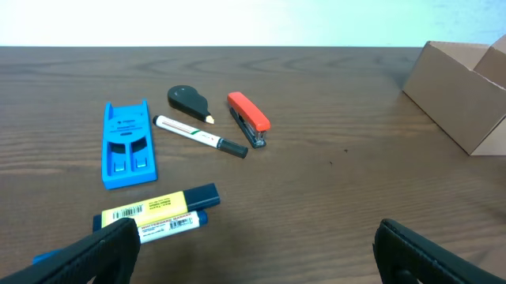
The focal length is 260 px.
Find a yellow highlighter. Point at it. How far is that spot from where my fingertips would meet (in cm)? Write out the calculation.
Where the fingertips would meet: pixel (252, 233), depth ≈ 9.5 cm
Yellow highlighter: pixel (155, 209), depth ≈ 24.3 cm
Ahead = object depth − fingertip depth = 24.3 − 9.5 = 14.8 cm
Right of the fingertips ≈ -9.4 cm
Down from the fingertips ≈ 3.0 cm
Distance = √(ahead² + right² + down²) = √(14.8² + (-9.4)² + 3.0²) = 17.8 cm
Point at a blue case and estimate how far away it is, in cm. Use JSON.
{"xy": [129, 166], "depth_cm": 27.5}
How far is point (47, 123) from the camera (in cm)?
33.9
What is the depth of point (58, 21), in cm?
49.0
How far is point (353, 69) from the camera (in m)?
0.568
